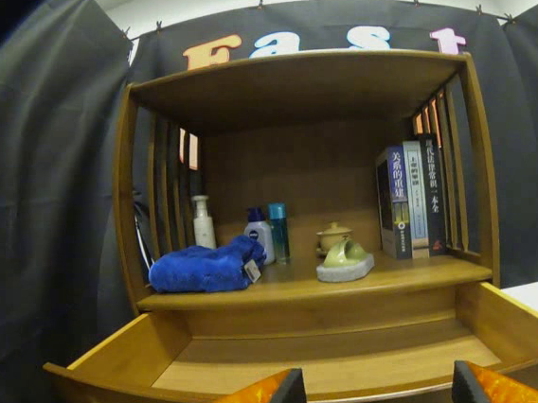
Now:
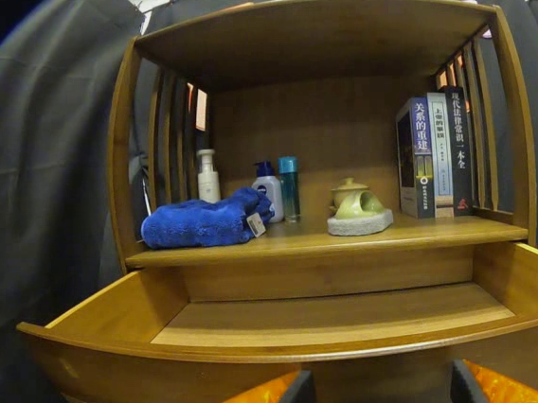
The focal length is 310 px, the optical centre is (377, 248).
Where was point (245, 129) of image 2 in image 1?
[235, 172]
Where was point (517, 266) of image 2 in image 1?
[487, 306]
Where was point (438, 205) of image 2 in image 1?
[414, 247]
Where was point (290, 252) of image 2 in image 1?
[284, 298]
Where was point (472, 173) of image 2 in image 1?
[444, 216]
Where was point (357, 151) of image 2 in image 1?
[340, 194]
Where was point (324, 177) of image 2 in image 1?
[310, 220]
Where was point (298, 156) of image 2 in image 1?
[286, 202]
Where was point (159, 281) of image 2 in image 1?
[166, 320]
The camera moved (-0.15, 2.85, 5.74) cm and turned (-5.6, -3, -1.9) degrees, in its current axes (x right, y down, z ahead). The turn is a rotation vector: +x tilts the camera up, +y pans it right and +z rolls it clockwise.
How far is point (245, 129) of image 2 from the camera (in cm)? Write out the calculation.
Same point in image 1: (235, 172)
Lens distortion: too large to triangulate
Depth ≈ 63.2 cm
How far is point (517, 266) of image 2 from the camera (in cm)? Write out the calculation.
Same point in image 1: (487, 306)
Lens distortion: too large to triangulate
Depth ≈ 36.0 cm
